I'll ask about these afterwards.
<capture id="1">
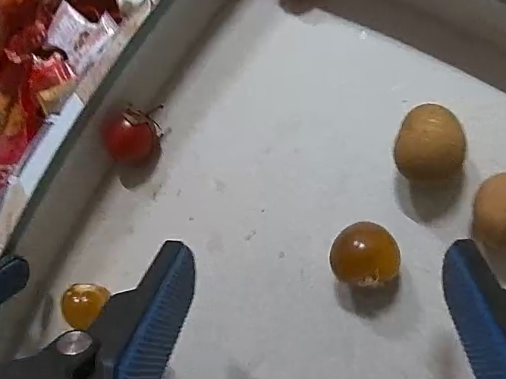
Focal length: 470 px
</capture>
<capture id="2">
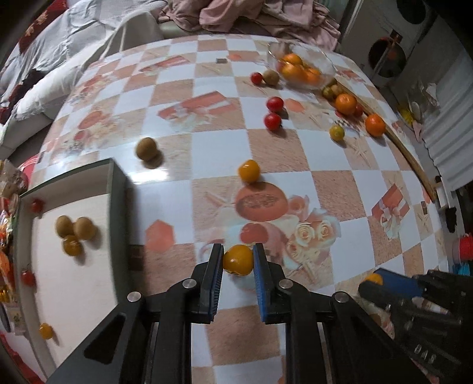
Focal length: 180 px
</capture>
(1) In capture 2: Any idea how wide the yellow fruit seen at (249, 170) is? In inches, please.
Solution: That'd be about 0.8 inches.
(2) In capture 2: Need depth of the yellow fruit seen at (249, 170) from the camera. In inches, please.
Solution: It's roughly 6.7 inches from the lens.
